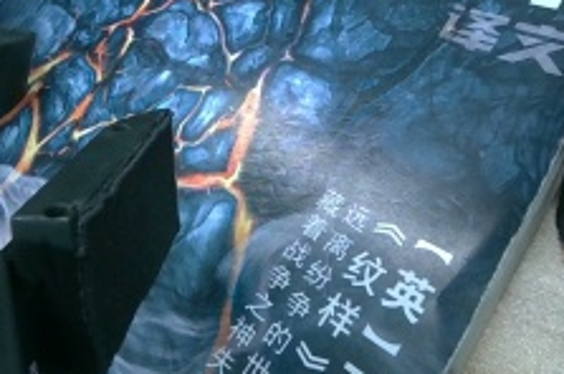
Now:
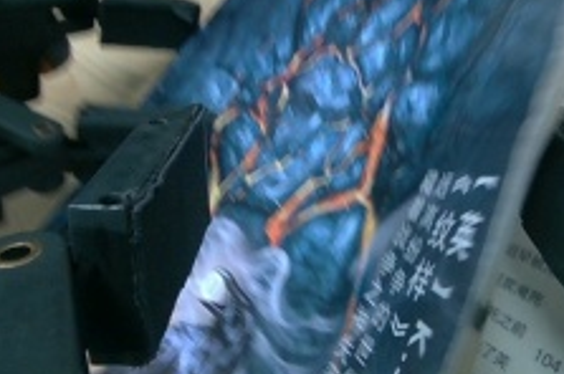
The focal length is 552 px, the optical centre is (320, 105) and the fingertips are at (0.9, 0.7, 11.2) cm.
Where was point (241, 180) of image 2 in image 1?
[66, 134]
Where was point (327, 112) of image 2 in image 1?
[181, 69]
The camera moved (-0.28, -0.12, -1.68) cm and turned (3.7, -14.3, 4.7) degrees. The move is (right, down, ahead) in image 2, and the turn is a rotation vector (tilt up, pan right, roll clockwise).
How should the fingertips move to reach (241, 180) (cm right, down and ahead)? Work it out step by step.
Match in image 1: (66, 134)
Lens distortion: small
With the camera's turn undone = (66, 134) rotated by (-3.7, 14.3, -4.7) degrees = (222, 180)
Parallax in x = 222 − 241 = -19 px
Pixels from centre = 222 − 320 = -98 px
Depth = (focal length × move right − pixels from centre × move ahead) / parallax = (552 × (-0.28) − (-98) × (-1.68)) / (-19) = (-154.56 − 164.64) / (-19) = -319.2 / (-19) = 16.8 cm
Right of the camera = (x − centre x) × depth / focal length = (241 − 320) × 16.8 / 552 = -2.4 cm
Down from the camera = (y − centre y) × depth / focal length = (180 − 105) × 16.8 / 552 = 2.3 cm
From the fingertips = (right, down, depth) − fingertips = (-2.4, 2.3, 16.8) − (0.9, 0.7, 11.2) = (-3.3, 1.6, 5.6) cm
If I closed now, would that point be between the fingertips? no
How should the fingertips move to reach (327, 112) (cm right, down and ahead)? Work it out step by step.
Match in image 1: (181, 69)
Lens distortion: small
With the camera's turn undone = (181, 69) rotated by (-3.7, 14.3, -4.7) degrees = (321, 111)
Parallax in x = 321 − 327 = -6 px, too small to triangulate
Depth by eye ≈ 16.2 cm
Right of the camera = (x − centre x) × depth / focal length = (327 − 320) × 16.2 / 552 = 0.2 cm
Down from the camera = (y − centre y) × depth / focal length = (112 − 105) × 16.2 / 552 = 0.2 cm
From the fingertips = (right, down, depth) − fingertips = (0.2, 0.2, 16.2) − (0.9, 0.7, 11.2) = (-0.7, -0.5, 5.0) cm
If I closed now, would that point be between the fingertips? no
